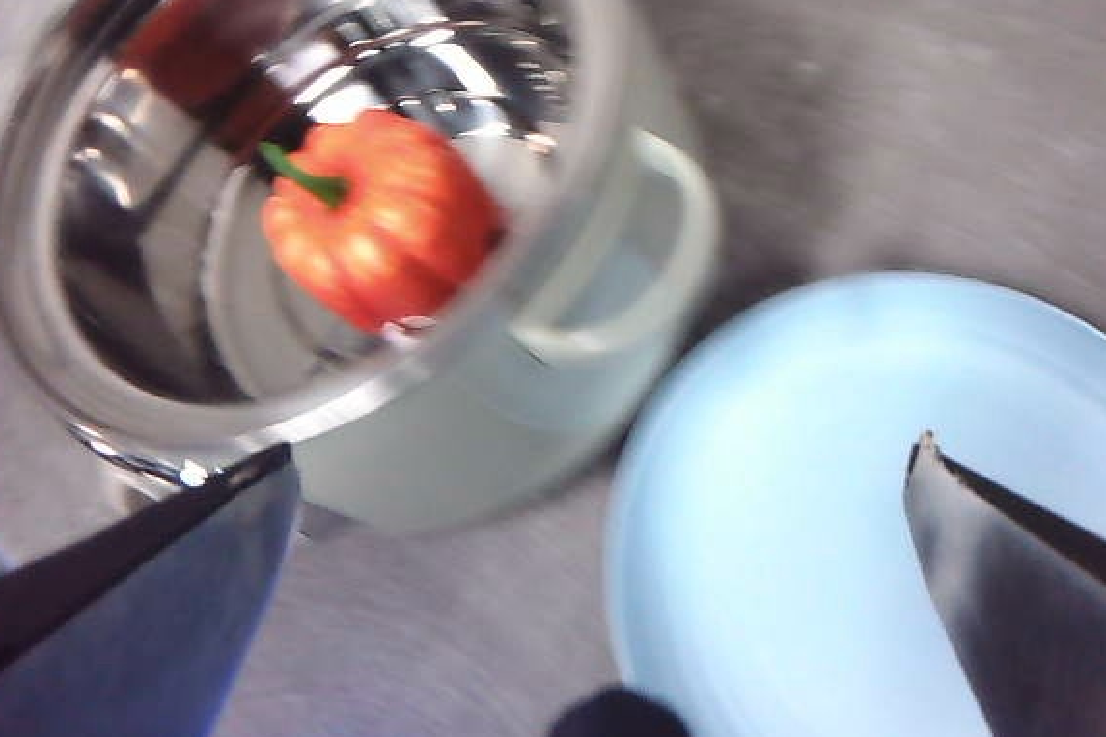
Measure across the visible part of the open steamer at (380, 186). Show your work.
Actual size: about 22.1 cm
Opposite edges: (21, 358), (655, 55)
Size in pixels = sqrt((655 - 21)^2 + (358 - 55)^2) = 703 px
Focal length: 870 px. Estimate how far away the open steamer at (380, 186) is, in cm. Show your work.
Depth = focal length * actual size / size in pixels = 870 * 22.1 / 703 = 27.3 cm
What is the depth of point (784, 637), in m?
0.298
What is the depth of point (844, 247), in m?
0.349
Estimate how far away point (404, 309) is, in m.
0.303
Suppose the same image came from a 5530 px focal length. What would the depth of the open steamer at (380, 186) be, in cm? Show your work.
Depth = focal length * actual size / size in pixels = 5530 * 22.1 / 703 = 173.8 cm
